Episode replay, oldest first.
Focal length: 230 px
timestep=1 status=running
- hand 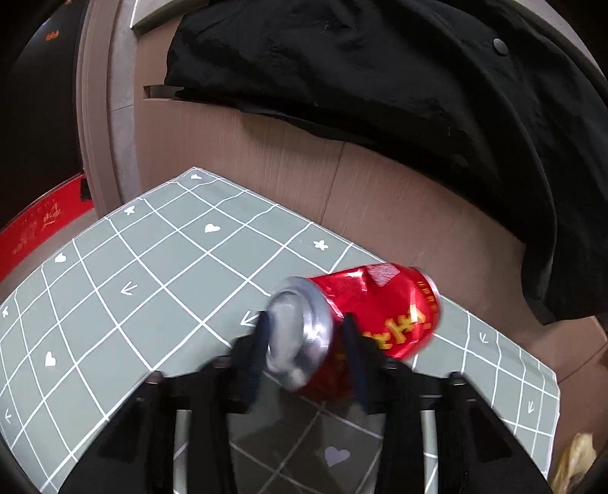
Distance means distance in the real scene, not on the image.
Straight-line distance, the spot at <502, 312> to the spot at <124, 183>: 73.7 cm.
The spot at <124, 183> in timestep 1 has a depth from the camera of 42.6 cm.
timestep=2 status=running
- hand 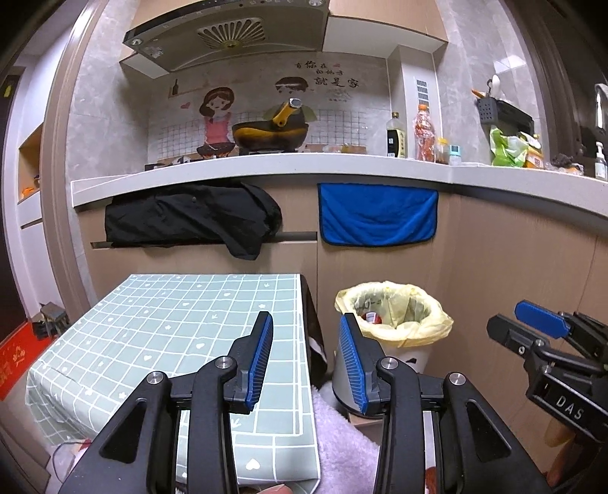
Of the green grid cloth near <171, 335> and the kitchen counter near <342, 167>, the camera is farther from the kitchen counter.
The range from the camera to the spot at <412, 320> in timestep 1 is 11.7 cm.
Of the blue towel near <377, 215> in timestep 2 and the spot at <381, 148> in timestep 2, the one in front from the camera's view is the blue towel near <377, 215> in timestep 2.
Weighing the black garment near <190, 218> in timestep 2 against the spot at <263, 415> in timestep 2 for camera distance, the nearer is the spot at <263, 415> in timestep 2.
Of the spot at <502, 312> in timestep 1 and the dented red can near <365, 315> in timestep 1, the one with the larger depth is the spot at <502, 312> in timestep 1.
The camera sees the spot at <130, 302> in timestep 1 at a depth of 13.7 cm.
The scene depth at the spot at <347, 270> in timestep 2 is 67.9 cm.
